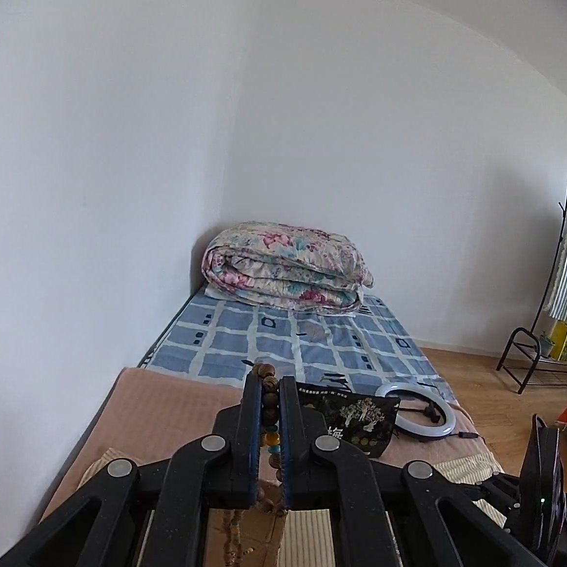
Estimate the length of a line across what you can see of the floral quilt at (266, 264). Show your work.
True size ≈ 72.2 cm
Edge pixels: (204, 256), (372, 278)
Size in pixels = √((372 - 204)² + (278 - 256)²) = 169 px
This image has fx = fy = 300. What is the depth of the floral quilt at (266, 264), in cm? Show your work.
Depth = focal length · true size / size in pixels = 300 · 72.2 / 169 = 128.2 cm
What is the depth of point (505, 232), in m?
1.59
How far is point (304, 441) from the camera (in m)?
0.08
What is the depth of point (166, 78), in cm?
54.2
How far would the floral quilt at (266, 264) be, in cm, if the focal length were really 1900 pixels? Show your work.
Depth = focal length · true size / size in pixels = 1900 · 72.2 / 169 = 811.7 cm
